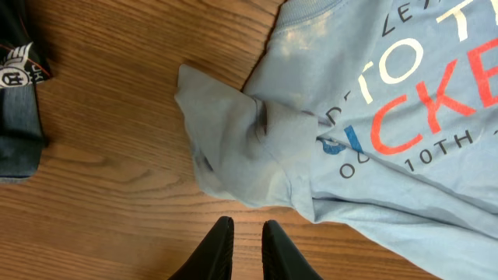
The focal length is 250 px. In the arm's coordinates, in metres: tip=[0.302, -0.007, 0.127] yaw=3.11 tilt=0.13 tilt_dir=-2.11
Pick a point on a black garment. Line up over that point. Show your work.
Black garment: at (19, 54)
Where the gripper would land: (239, 131)
Gap right in the image ≈ -0.145 m
Gap up in the image ≈ 0.061 m
Image right, in the arm's axes = (cos(yaw), sin(yaw)) = (cos(3.11), sin(3.11)) = (-1.000, 0.032)
Image up, in the arm's axes = (-sin(yaw), cos(yaw)) = (-0.032, -1.000)
Move = gap right · image right + gap up · image up = -0.145 · (-1.000, 0.032) + 0.061 · (-0.032, -1.000) = (0.143, -0.066) m
Goal = tip + move = (0.302, -0.007) + (0.143, -0.066) = (0.445, -0.073) m
Distance to move = √(0.143² + (-0.066)²) = 0.157 m
Lined up already (within 0.02 m)? 0.157 ≥ 0.02, so no
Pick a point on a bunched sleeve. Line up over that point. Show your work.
Bunched sleeve: at (229, 144)
Where the gripper would land: (239, 131)
Gap right in the image ≈ -0.009 m
Gap up in the image ≈ -0.010 m
Image right, in the arm's axes = (cos(yaw), sin(yaw)) = (cos(3.11), sin(3.11)) = (-1.000, 0.032)
Image up, in the arm's axes = (-sin(yaw), cos(yaw)) = (-0.032, -1.000)
Move = gap right · image right + gap up · image up = -0.009 · (-1.000, 0.032) + (-0.010) · (-0.032, -1.000) = (0.009, 0.010) m
Goal = tip + move = (0.302, -0.007) + (0.009, 0.010) = (0.311, 0.003) m
Distance to move = √(0.009² + 0.010²) = 0.013 m
Lined up already (within 0.02 m)? 0.013 < 0.02, so yes
